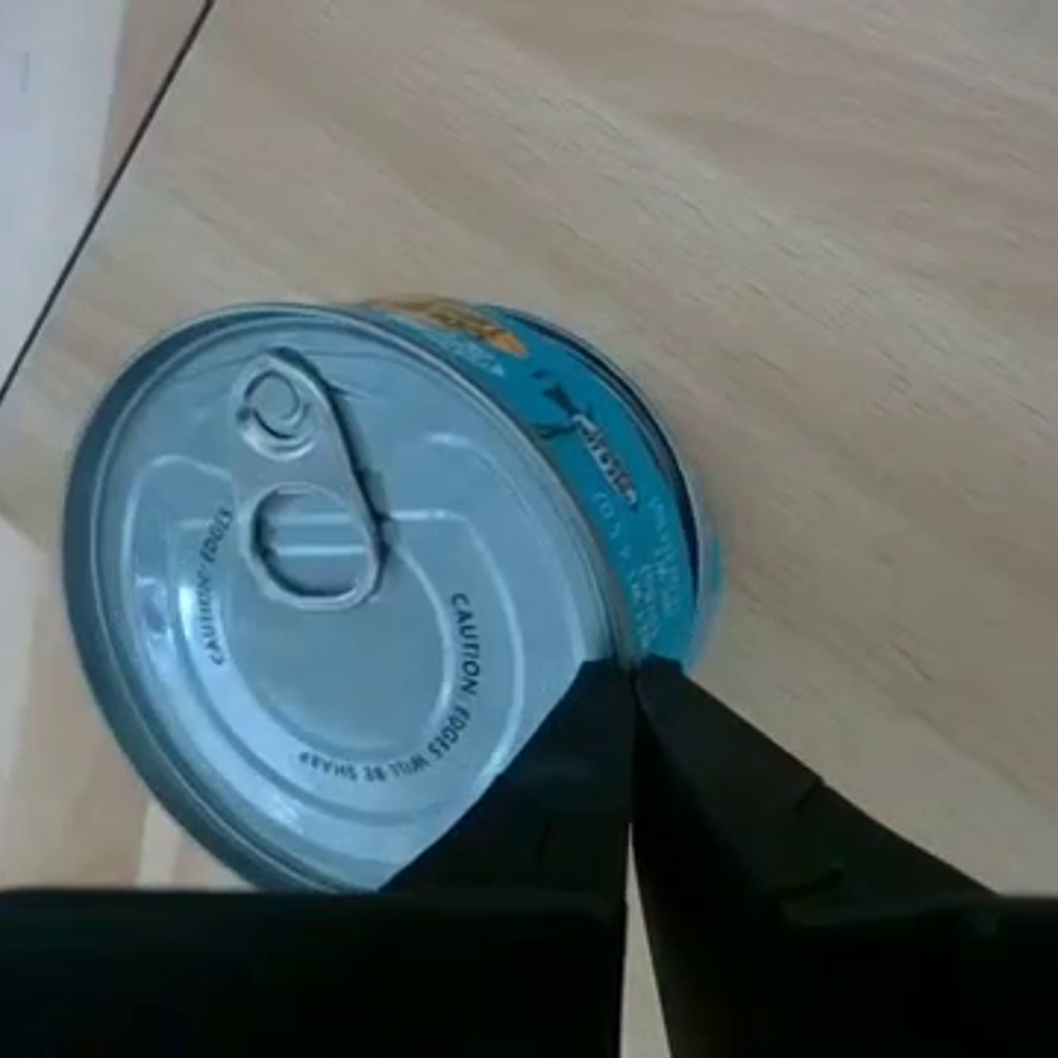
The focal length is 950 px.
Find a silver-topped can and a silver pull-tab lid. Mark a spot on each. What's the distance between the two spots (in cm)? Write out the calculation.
Silver-topped can: pixel (383, 527), depth ~ 11.9 cm
Silver pull-tab lid: pixel (292, 459), depth ~ 12.0 cm
Difference across the image ~ 1.4 cm
Depth difference = 12.0 - 11.9 = 0.1 cm
Total distance = sqrt(difference across the image**2 + depth difference**2) = sqrt(1.4**2 + 0.1**2) = 1.4 cm
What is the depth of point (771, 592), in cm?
17.6
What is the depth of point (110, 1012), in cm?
3.6
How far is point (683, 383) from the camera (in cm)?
17.9
